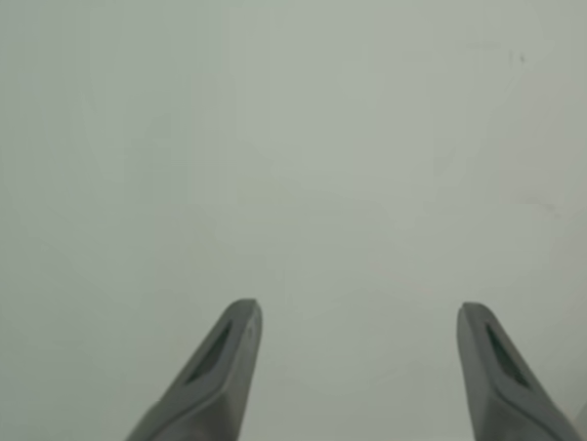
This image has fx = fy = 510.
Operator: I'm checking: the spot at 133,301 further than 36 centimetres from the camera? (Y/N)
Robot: Y
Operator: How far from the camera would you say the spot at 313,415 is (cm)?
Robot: 72.5 centimetres
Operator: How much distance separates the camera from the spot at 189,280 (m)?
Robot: 0.711 metres
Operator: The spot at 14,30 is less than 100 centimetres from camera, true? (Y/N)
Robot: Y
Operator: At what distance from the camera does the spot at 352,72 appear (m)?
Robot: 0.589 metres
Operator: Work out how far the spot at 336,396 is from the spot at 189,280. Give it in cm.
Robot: 26.5 centimetres
